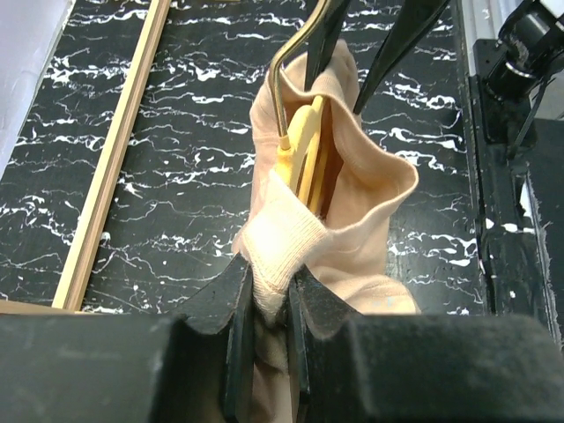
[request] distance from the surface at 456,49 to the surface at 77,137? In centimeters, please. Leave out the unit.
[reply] 64.1
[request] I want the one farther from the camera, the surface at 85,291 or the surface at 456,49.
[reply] surface at 456,49
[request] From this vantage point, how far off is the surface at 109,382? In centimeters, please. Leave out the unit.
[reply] 3.0
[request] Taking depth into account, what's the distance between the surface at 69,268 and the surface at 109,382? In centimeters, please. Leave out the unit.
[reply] 46.7
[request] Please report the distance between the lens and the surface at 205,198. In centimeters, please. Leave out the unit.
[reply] 49.8
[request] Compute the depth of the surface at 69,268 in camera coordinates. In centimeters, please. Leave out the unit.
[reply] 42.6
